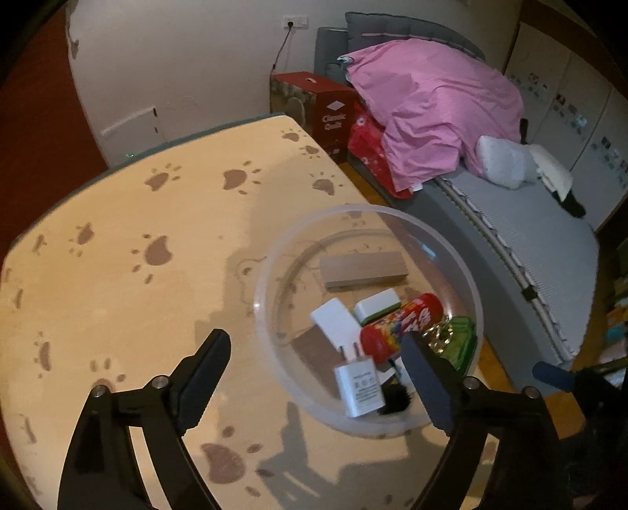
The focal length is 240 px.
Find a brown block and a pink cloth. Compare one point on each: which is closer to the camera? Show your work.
Brown block: at (380, 266), depth ≈ 24.5 cm
Pink cloth: at (435, 98), depth ≈ 75.4 cm
Comparison: 24.5 < 75.4
Answer: brown block
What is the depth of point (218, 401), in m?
0.18
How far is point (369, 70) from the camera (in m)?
0.99
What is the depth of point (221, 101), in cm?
120.6
